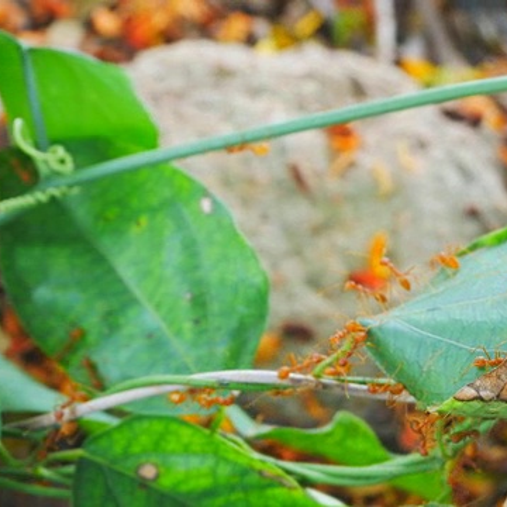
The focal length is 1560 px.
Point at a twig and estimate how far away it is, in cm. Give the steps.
Position in the image: (218, 382)
Endpoints: (10, 424), (410, 396)
Size in the image = √((410 - 10)² + (424 - 396)²) = 401 px
Physical size ≈ 8.8 cm
Depth = focal length · physical size / size in the image = 1560 · 8.8 / 401 = 34.2 cm
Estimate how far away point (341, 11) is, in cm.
60.5
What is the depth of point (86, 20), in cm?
56.7
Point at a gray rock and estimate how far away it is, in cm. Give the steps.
Position in the image: (300, 182)
Endpoints: (128, 66), (466, 241)
Size in the image = √((466 - 128)² + (241 - 66)²) = 381 px
Physical size ≈ 12.3 cm
Depth = focal length · physical size / size in the image = 1560 · 12.3 / 381 = 50.4 cm
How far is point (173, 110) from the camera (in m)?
0.502
